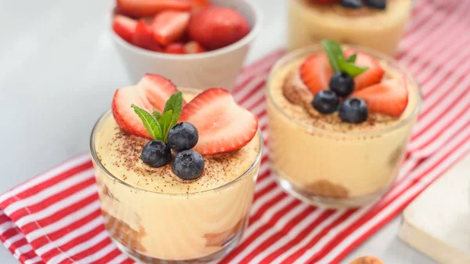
The whole strawberry at pixel column 218, row 27 — depth? Use meters.
0.536 meters
From this vantage point, how far off is the dessert glass at pixel column 334, row 150? Use meters.
0.479 meters
The sliced strawberry at pixel column 219, row 122 nearer to the lens than the surface at column 432, row 70?
Yep
Please determine how far apart the sliced strawberry at pixel column 219, row 122 and the dessert glass at pixel column 334, row 150 are. Use meters.
0.071 meters
What's the z-distance of the glass cup of tiramisu at pixel column 338, row 122 from the camera? Use meters.
0.483 meters
What is the distance between the camera and the mint sprig at pixel column 162, row 119? Use meters.
0.434 meters
